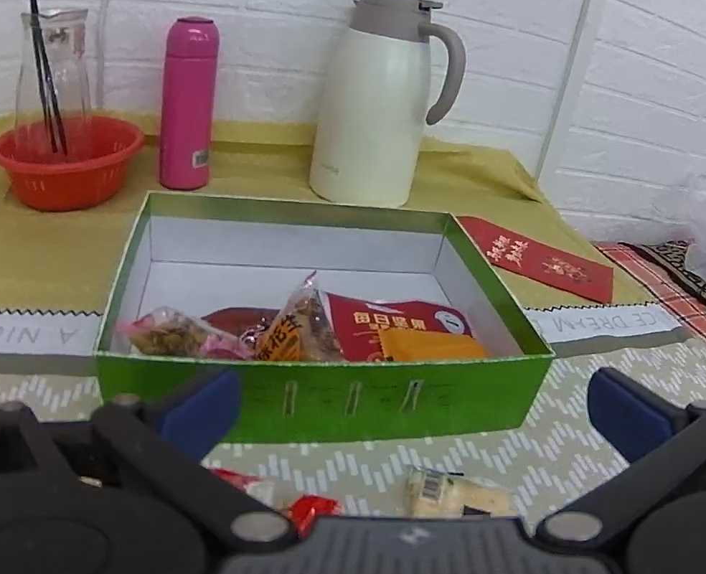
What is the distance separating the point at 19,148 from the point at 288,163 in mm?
350

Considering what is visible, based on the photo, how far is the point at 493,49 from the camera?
26.93 inches

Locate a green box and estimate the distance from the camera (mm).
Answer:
[324, 396], 301 mm

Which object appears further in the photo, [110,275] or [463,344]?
[110,275]

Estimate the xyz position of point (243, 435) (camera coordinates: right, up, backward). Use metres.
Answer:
(-0.067, -0.090, -0.310)

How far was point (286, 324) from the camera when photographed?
0.315 m

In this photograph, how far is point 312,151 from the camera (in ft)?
2.287

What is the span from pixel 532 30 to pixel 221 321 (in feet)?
1.974

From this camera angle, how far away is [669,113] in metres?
0.803

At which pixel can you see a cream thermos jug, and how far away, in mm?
[374, 109], 581 mm

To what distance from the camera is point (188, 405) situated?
114 millimetres

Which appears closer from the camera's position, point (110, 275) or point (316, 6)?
point (110, 275)

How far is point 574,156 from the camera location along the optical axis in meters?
0.808

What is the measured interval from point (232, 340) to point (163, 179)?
14.34 inches

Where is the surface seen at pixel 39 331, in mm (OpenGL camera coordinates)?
(-240, -38, -357)

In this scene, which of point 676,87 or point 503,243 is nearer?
point 503,243

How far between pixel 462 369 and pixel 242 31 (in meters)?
0.510

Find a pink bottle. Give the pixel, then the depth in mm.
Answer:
[188, 102], 554 mm

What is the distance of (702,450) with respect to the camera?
7.2 centimetres

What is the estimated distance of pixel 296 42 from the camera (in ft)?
2.051
